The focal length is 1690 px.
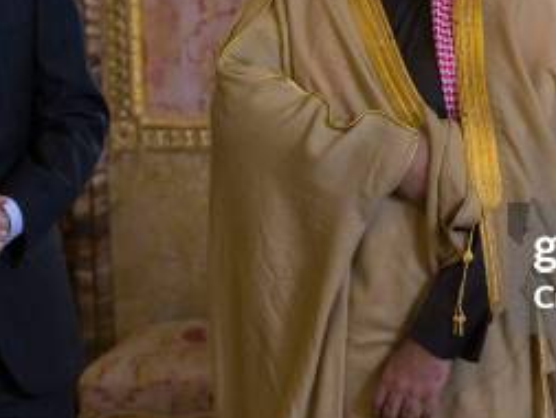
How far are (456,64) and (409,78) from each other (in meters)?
0.07

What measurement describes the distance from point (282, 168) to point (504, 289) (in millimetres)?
379

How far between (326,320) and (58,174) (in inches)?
19.5

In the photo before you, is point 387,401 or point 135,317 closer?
point 387,401

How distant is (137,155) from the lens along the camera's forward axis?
4674mm

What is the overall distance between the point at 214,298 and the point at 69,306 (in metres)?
0.27

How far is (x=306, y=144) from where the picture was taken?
250 cm

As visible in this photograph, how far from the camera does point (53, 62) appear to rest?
108 inches

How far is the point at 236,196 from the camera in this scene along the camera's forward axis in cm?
262

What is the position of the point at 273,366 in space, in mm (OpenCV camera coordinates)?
(-6, 241, 2610)

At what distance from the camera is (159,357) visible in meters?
4.11

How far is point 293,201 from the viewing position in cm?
255

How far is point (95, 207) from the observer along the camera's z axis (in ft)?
15.3

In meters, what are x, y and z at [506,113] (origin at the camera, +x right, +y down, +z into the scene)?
(0.34, -0.14, 2.51)

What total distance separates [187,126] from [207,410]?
3.01ft

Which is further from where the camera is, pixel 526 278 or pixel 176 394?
pixel 176 394

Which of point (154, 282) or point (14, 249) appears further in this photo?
point (154, 282)

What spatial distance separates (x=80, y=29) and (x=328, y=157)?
550 millimetres

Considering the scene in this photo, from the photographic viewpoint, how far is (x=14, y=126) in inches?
107

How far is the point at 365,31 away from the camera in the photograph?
2533 mm

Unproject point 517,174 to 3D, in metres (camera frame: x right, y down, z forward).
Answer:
(0.36, -0.05, 2.50)
